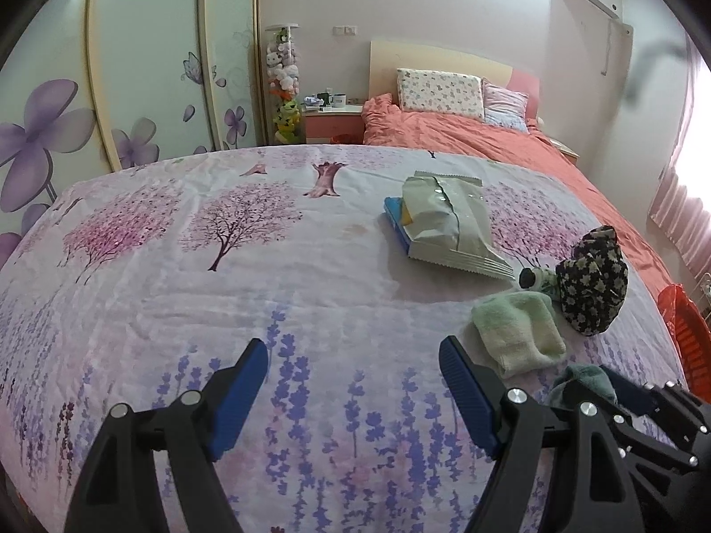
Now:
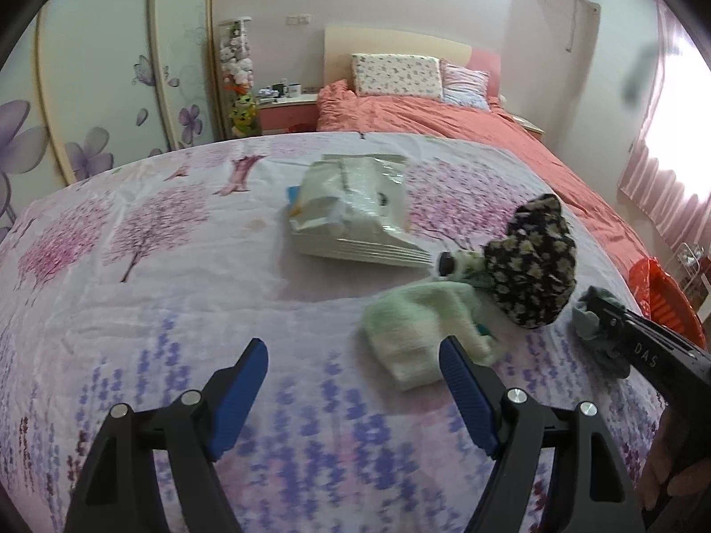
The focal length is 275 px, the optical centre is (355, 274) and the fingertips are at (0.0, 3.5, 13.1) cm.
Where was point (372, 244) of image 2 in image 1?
[475, 256]
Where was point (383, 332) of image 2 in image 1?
[493, 329]
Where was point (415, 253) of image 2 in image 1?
[503, 267]
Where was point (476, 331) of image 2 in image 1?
[557, 332]
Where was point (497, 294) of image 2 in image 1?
[566, 305]
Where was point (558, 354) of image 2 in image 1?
[607, 358]
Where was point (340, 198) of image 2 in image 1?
[450, 214]
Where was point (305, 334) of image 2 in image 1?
[423, 330]
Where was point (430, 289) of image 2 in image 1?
[526, 296]
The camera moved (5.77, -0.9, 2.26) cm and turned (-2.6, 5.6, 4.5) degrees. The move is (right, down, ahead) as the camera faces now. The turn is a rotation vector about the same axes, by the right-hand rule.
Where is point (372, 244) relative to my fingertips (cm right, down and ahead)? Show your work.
Match in image 1: (475, 256)
Lens distortion: too large to triangulate
Estimated depth ≈ 17.3 cm
Right of the camera = (x − centre x) × depth ÷ focal length = (372 − 355) × 17.3 ÷ 275 = 1.1 cm
Down from the camera = (y − centre y) × depth ÷ focal length = (244 − 274) × 17.3 ÷ 275 = -1.9 cm
Offset = (right, down, depth) − fingertips = (1.1, -1.9, 17.3) − (0.0, 3.5, 13.1) = (1.1, -5.4, 4.2) cm
Between the fingers? no
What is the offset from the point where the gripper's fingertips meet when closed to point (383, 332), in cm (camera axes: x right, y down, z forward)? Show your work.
Match in image 1: (493, 329)
Lens distortion: too large to triangulate
Estimated depth ≈ 13.8 cm
Right of the camera = (x − centre x) × depth ÷ focal length = (383 − 355) × 13.8 ÷ 275 = 1.4 cm
Down from the camera = (y − centre y) × depth ÷ focal length = (332 − 274) × 13.8 ÷ 275 = 2.9 cm
Offset = (right, down, depth) − fingertips = (1.4, 2.9, 13.8) − (0.0, 3.5, 13.1) = (1.4, -0.6, 0.7) cm
Between the fingers? maybe
